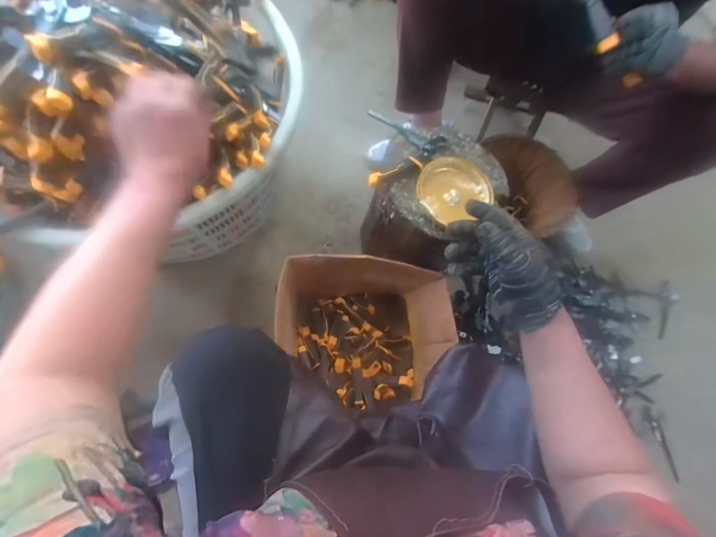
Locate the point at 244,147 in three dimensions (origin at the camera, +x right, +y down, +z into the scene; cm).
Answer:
(-19.4, -20.6, 54.5)

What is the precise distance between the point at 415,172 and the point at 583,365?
1.189ft

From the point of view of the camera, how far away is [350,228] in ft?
2.87

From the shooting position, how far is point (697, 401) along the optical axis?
1006 millimetres

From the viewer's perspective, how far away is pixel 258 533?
19.8 centimetres

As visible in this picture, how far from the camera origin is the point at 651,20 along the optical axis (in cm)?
43.6

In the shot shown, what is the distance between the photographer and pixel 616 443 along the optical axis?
0.34 meters

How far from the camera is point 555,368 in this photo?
35.1 centimetres

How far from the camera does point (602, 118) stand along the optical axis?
30.89 inches

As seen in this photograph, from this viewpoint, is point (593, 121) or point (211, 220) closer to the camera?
point (211, 220)

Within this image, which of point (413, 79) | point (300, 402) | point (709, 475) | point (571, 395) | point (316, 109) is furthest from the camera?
point (709, 475)

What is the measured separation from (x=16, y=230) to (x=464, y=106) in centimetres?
113.2

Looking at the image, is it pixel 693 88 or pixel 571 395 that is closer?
pixel 571 395

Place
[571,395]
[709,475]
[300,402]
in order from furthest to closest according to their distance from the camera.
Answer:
[709,475]
[300,402]
[571,395]

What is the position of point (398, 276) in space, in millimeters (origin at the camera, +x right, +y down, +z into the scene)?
(81, 16, 645)

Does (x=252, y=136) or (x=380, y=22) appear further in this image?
(x=380, y=22)

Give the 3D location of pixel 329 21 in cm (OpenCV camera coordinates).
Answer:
(-10.8, -93.1, 120.7)

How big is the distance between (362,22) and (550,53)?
764mm

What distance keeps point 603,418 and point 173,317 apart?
0.77 meters

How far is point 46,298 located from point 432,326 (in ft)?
1.81

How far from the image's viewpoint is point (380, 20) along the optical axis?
115.4cm

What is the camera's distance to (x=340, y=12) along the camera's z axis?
3.903 ft

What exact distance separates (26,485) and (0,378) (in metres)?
0.09
